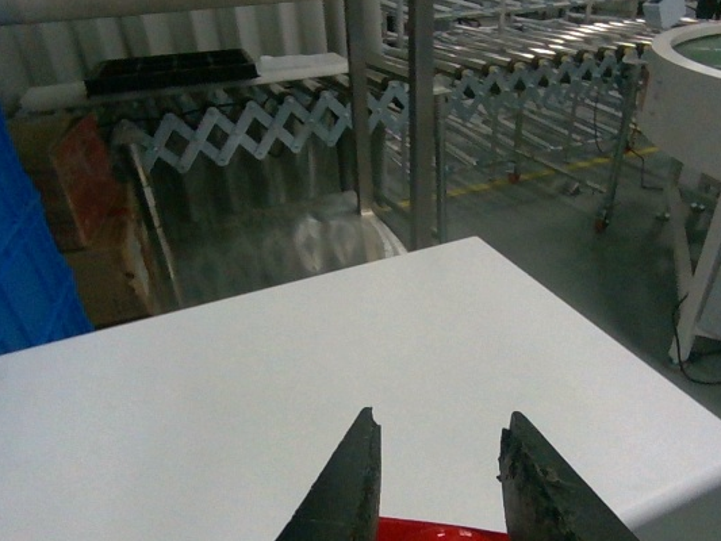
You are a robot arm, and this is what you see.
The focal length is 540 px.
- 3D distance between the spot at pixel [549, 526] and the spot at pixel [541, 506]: 0.3cm.
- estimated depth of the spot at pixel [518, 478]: 8.2cm.
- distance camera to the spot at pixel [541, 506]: 7.3cm.
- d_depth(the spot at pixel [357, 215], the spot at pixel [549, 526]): 158.4cm.
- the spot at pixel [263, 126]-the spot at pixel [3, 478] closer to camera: The spot at pixel [3, 478].
